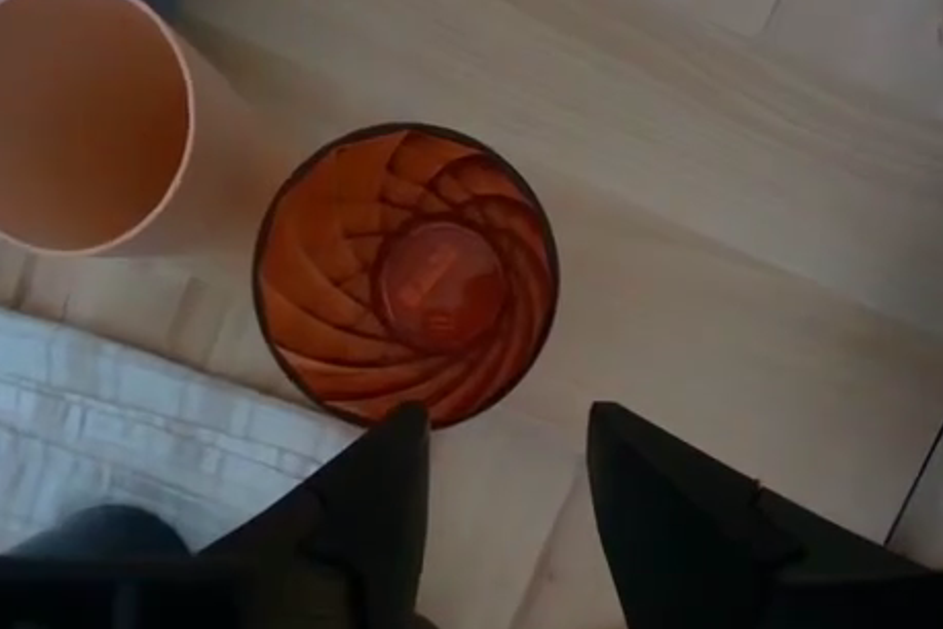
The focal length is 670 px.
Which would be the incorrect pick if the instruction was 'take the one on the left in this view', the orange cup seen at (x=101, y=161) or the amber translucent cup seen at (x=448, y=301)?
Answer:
The amber translucent cup.
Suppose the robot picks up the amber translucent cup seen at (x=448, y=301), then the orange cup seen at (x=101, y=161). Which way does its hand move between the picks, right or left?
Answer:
Left.
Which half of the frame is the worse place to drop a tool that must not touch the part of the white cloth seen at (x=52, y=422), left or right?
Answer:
Left.
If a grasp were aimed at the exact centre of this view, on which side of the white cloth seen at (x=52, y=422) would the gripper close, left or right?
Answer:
Right.
